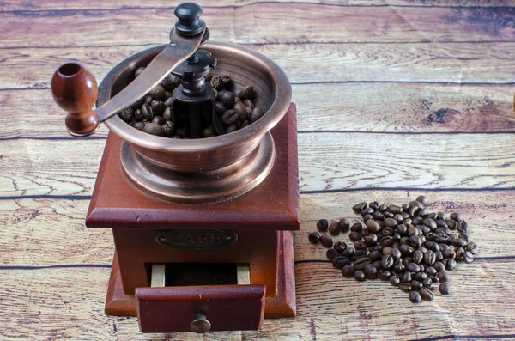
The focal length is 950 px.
### Give me the depth of the brown wooden case at pixel x=233, y=216. In inches, please. Round it. Format: JSON
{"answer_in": 24}

### Hey, which is nearer the camera, the pile of coffee beans at pixel x=400, y=246 or the copper rim at pixel x=209, y=142? Format: JSON
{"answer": "copper rim"}

### Is it the case that the surface at x=301, y=278 is closer to the camera than the wooden drawer at pixel x=199, y=306? Format: JSON
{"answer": false}

### Compute the depth of the copper hopper bowl at pixel x=209, y=154 in camera coordinates. In inches, please. Round it. Format: JSON
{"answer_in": 23}

### Estimate the camera's range to the metal nameplate at pixel x=196, y=239. In inches, please. Round it. Format: JSON
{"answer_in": 25}

